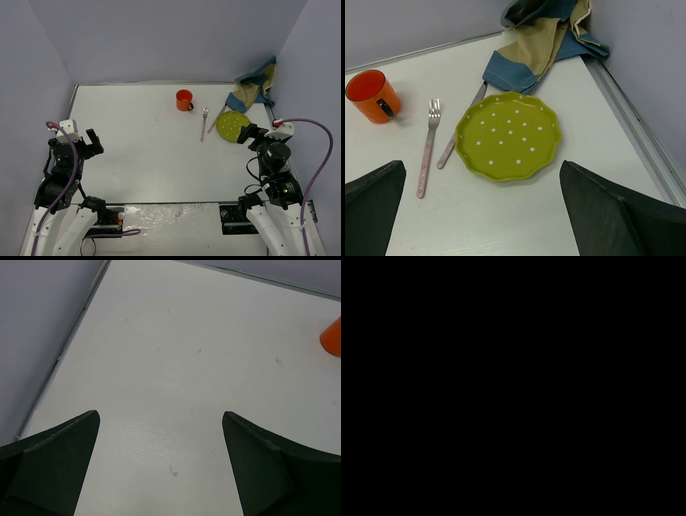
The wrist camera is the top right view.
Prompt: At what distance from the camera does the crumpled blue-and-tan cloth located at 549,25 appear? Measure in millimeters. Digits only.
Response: 599

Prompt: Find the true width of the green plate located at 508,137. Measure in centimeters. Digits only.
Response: 19.2

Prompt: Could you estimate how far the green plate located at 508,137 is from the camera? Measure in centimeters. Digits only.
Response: 48.5

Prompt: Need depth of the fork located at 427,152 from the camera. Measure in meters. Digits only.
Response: 0.504

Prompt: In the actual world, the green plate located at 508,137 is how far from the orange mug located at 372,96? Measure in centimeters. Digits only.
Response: 27.5

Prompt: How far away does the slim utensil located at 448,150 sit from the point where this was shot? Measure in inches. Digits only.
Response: 19.6

